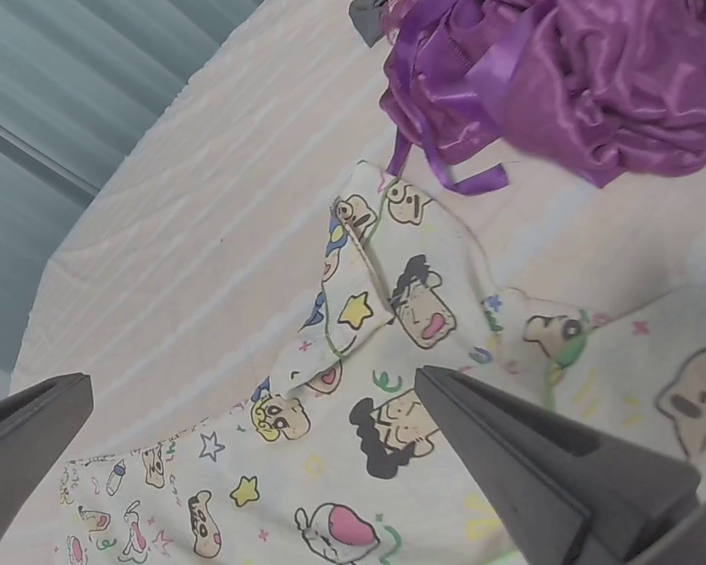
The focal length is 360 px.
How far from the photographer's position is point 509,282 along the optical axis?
19.7 centimetres

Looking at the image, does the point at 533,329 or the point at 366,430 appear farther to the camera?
the point at 366,430

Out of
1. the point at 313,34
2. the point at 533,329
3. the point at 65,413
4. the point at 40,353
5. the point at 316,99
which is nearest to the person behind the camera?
the point at 65,413

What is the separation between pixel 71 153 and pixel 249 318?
1.333 metres

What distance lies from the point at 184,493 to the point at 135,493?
7.7 cm

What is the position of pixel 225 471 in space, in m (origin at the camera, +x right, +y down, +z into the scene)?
(-0.083, 0.141, 0.241)

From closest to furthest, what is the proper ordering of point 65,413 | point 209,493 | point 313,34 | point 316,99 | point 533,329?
point 65,413 < point 533,329 < point 209,493 < point 316,99 < point 313,34

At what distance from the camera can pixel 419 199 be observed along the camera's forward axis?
0.233m

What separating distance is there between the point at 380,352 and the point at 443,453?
0.219 ft

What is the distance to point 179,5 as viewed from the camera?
2.887 ft

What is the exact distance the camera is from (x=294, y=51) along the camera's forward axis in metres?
0.485

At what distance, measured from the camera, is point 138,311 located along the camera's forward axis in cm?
42.0

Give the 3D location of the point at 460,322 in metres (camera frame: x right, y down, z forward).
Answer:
(0.053, 0.020, 0.183)

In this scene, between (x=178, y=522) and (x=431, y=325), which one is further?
(x=178, y=522)

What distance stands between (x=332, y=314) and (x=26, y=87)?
1.436 m

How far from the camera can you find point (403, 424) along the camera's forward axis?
198 millimetres

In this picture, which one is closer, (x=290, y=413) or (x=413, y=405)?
(x=413, y=405)

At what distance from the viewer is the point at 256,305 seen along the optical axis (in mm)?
301

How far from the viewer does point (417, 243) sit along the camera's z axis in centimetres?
22.8

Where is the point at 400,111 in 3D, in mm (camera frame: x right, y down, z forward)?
(41, -125, 253)

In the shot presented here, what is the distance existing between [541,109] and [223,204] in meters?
0.352

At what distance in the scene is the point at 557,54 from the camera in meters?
0.154

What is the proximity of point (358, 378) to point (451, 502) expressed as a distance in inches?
3.38
